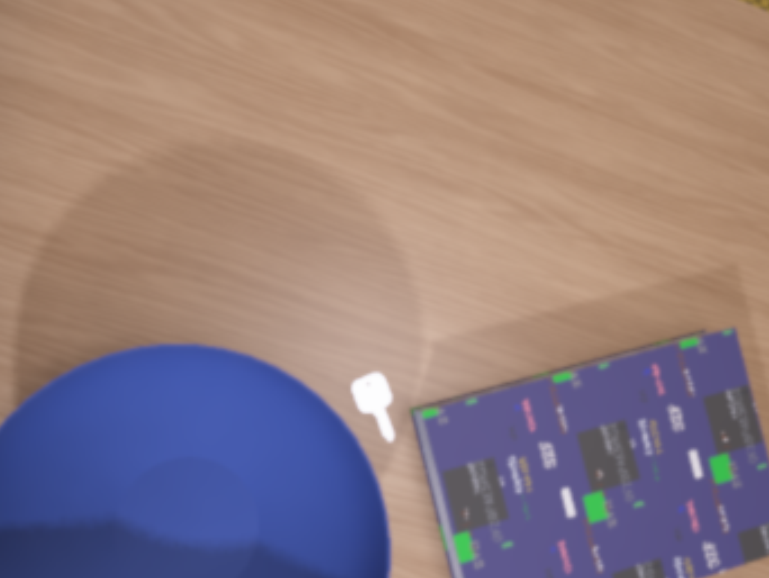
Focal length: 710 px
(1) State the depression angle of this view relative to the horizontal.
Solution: 77°
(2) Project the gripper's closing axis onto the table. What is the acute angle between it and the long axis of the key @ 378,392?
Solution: 70°
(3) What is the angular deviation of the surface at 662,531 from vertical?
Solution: 90°
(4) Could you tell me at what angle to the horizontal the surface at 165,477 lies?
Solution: 0°
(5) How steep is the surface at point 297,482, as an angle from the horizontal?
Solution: 35°
